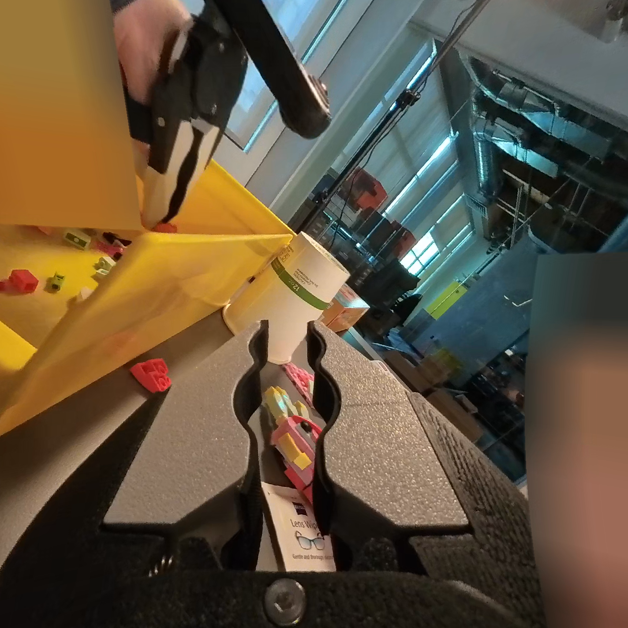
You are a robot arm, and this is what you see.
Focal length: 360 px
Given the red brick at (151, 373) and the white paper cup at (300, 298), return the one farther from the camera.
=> The white paper cup.
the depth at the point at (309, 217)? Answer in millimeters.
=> 1003 mm.
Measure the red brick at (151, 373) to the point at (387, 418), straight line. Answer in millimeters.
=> 159 mm.
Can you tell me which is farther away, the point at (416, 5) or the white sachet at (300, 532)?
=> The point at (416, 5).
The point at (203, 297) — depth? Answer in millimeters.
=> 226 mm.
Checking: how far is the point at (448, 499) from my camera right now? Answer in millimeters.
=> 66 mm.
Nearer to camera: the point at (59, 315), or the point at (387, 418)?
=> The point at (387, 418).
